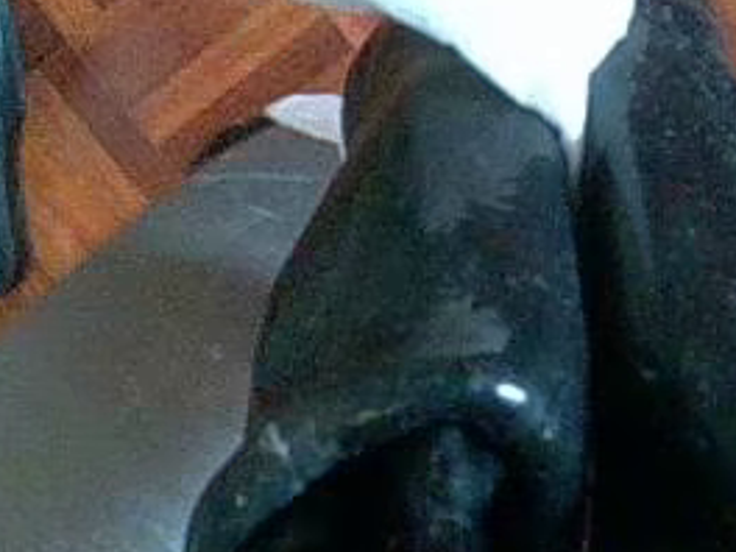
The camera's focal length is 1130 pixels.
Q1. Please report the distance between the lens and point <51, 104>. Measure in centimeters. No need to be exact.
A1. It's about 69cm away.

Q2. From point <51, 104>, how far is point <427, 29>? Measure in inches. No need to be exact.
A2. I'd say 26in.

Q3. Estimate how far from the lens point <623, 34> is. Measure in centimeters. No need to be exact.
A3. Approximately 7cm.

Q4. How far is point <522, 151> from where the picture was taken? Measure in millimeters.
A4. Roughly 60mm from the viewpoint.

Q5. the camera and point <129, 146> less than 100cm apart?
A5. yes

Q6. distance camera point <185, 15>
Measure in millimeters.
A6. The camera is 657mm from point <185, 15>.

